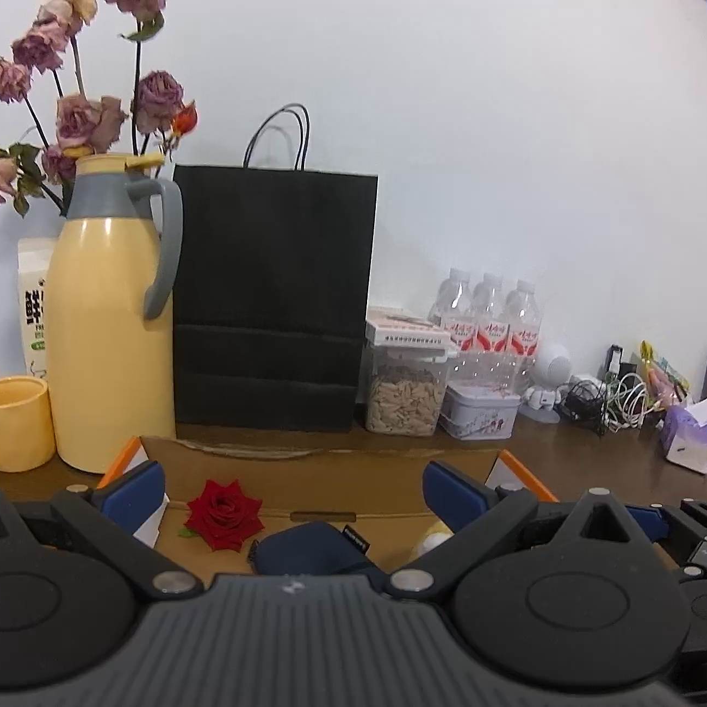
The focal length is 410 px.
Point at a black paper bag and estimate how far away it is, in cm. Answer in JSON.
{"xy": [277, 246], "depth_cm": 47.4}
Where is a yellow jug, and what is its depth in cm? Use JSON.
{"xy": [107, 312], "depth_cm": 33.7}
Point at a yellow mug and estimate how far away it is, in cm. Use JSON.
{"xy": [11, 416], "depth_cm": 33.1}
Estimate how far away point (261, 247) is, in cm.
47.5
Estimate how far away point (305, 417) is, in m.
0.522
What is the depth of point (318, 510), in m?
0.346
